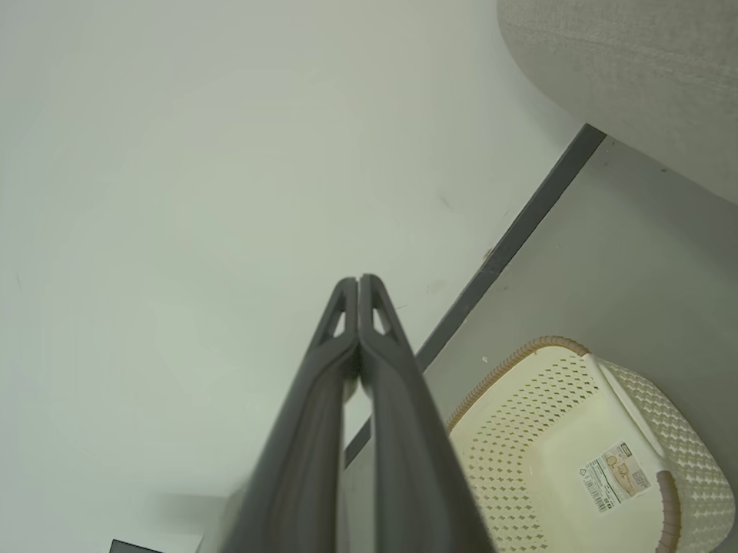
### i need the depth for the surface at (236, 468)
roughly 110 centimeters

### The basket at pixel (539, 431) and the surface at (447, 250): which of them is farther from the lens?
the surface at (447, 250)

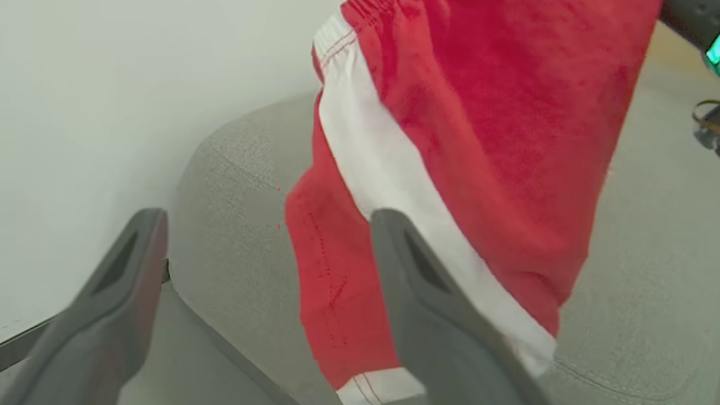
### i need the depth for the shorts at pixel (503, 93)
roughly 20 centimeters

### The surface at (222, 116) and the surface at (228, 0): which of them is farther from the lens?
the surface at (222, 116)

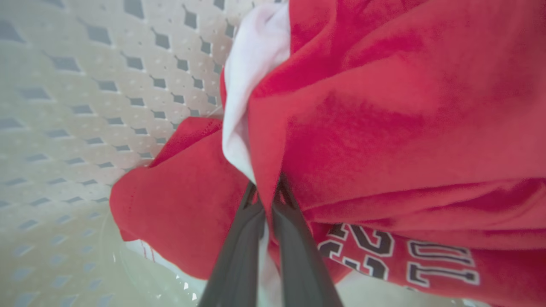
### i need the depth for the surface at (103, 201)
roughly 13 centimeters

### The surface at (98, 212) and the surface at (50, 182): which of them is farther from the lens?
the surface at (98, 212)

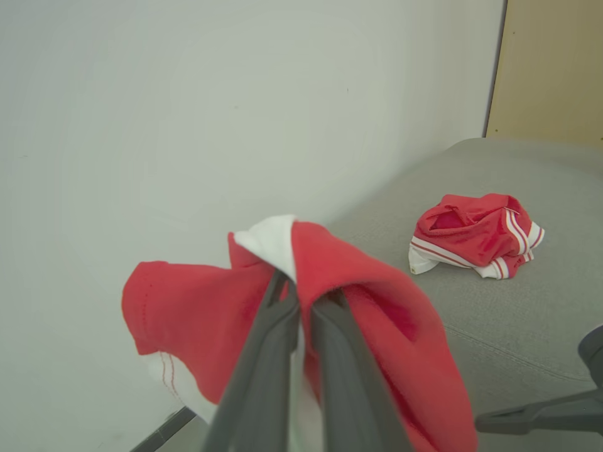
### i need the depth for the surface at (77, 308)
roughly 44 centimeters

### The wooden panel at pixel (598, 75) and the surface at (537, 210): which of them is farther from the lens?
the wooden panel at pixel (598, 75)

